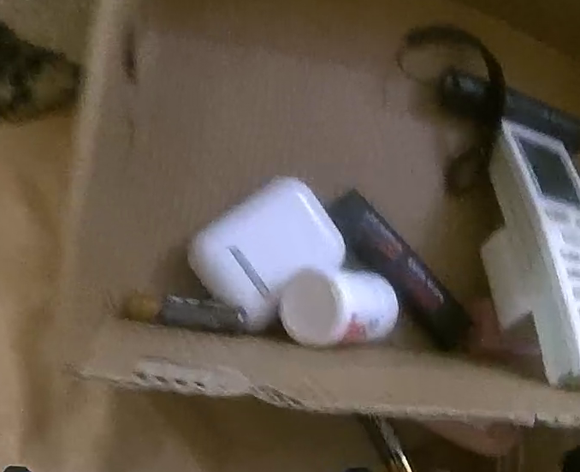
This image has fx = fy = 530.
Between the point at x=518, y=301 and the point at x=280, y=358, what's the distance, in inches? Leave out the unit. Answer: 4.5
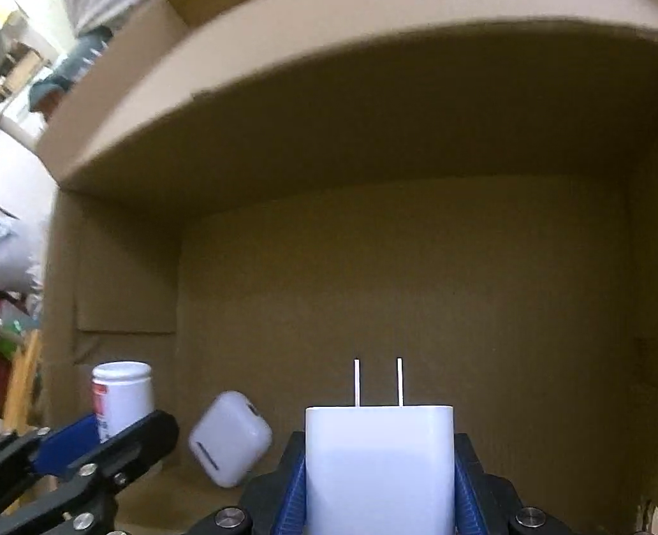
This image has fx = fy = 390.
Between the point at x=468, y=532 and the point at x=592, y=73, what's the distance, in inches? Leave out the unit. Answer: 5.2
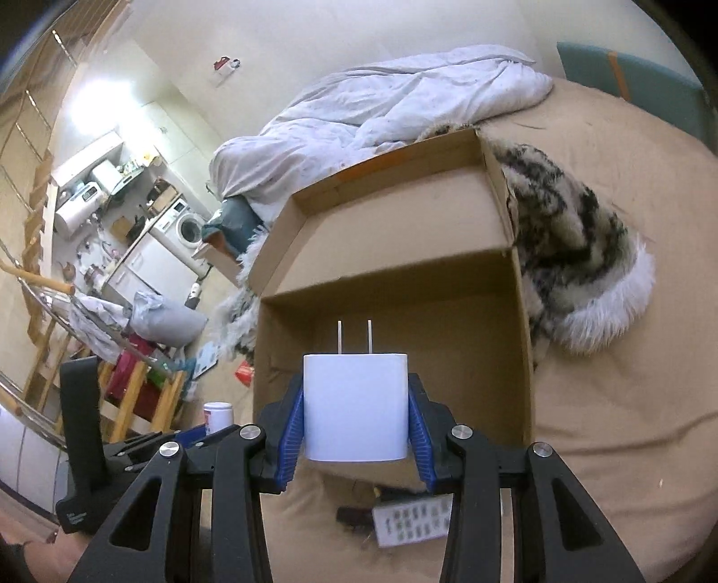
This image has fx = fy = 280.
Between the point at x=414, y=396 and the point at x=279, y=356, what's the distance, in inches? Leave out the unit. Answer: 10.6
